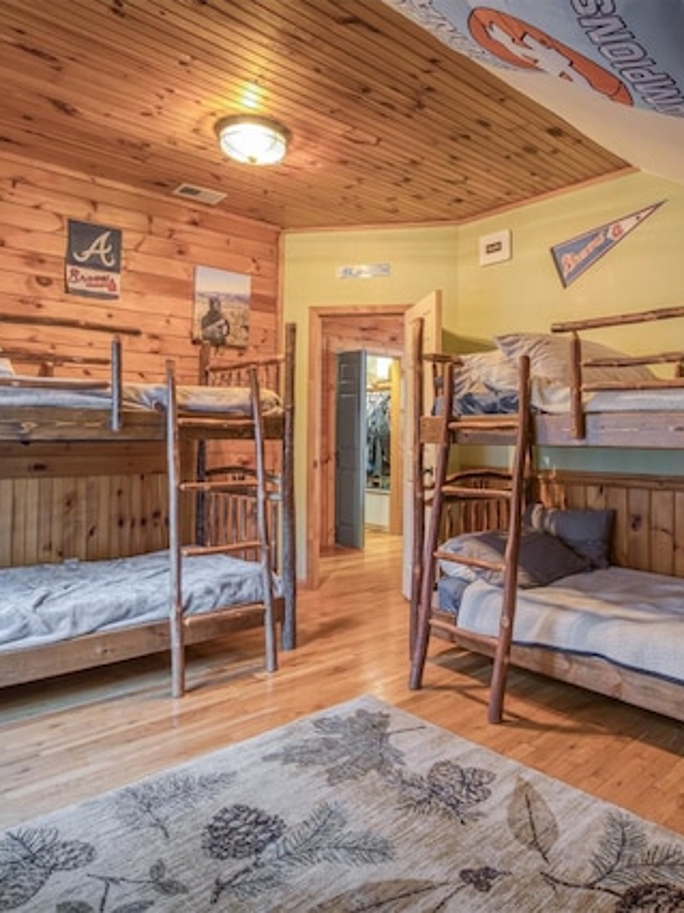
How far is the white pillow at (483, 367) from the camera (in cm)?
288.6
